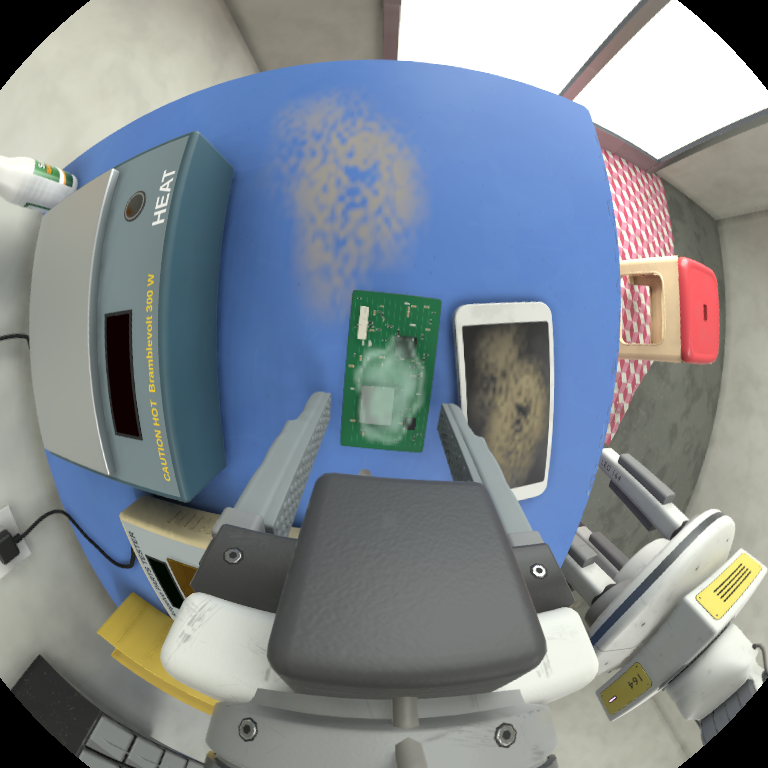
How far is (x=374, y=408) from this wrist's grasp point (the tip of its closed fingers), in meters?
0.01

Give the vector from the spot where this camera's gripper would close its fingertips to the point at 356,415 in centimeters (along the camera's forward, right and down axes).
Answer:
(1.6, -1.8, 0.4)

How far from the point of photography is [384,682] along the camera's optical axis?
0.70 inches

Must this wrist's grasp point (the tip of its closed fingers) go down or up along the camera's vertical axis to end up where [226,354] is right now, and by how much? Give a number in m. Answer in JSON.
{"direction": "up", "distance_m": 0.036}

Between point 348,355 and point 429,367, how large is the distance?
0.166ft

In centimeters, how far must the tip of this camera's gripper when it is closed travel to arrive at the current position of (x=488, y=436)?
7.1

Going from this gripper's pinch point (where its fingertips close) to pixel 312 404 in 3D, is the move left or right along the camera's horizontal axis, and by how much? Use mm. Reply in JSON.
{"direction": "left", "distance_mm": 37}

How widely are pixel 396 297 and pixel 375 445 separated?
0.10 m

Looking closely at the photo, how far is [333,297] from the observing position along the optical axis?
172 mm

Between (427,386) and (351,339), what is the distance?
55mm

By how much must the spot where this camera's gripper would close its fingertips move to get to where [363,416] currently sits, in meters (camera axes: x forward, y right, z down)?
(0.013, -0.013, 0.004)

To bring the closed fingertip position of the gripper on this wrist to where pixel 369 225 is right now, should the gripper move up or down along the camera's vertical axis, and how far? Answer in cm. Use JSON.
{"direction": "up", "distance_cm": 11.5}

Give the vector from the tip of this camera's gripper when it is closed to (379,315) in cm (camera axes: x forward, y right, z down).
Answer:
(0.5, -0.3, -5.7)

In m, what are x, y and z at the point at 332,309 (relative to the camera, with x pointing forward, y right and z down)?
(0.173, -0.032, -0.046)

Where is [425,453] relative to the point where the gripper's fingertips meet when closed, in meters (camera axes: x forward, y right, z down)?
(0.022, 0.027, 0.031)

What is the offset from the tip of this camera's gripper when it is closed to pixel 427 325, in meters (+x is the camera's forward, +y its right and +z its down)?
(0.006, 0.026, -0.052)

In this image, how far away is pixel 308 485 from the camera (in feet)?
0.64

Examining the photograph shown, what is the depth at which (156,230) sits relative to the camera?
105 mm

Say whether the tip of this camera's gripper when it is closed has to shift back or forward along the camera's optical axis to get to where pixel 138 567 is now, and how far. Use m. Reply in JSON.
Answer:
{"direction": "forward", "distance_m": 0.052}

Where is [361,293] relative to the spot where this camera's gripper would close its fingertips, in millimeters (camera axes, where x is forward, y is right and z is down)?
(3, -14, -71)
